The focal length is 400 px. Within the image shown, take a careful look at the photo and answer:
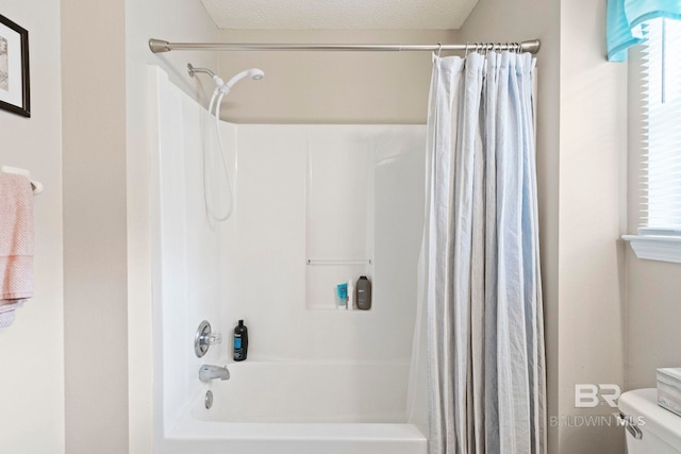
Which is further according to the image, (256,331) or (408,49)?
(256,331)

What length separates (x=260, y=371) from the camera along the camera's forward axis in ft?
7.52

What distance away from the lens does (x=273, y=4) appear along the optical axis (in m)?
2.12

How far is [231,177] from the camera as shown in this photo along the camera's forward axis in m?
2.33

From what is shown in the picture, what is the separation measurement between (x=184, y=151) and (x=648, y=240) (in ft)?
5.88

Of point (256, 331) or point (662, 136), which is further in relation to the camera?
point (256, 331)

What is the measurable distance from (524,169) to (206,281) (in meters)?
1.59

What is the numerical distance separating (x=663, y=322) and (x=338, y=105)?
6.20 feet

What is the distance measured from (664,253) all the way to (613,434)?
2.28 feet

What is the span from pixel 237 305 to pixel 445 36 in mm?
2076

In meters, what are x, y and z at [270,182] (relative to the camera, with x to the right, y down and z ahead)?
(-0.42, -0.27, 2.36)

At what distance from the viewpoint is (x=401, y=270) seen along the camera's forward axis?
2.35 meters

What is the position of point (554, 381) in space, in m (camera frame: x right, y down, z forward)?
(0.77, 0.55, 1.41)

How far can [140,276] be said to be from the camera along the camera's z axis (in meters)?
1.40

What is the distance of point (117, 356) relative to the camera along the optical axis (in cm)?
134

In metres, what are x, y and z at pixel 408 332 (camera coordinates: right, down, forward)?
(0.40, 0.63, 2.35)

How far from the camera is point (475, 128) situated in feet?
4.71

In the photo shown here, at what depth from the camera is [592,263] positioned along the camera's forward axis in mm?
1410

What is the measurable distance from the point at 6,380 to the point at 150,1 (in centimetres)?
136

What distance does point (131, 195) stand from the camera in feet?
4.43

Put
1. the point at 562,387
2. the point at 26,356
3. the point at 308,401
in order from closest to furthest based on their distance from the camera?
the point at 26,356
the point at 562,387
the point at 308,401

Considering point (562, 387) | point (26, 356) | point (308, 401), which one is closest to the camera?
point (26, 356)

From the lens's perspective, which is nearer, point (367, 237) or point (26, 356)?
point (26, 356)
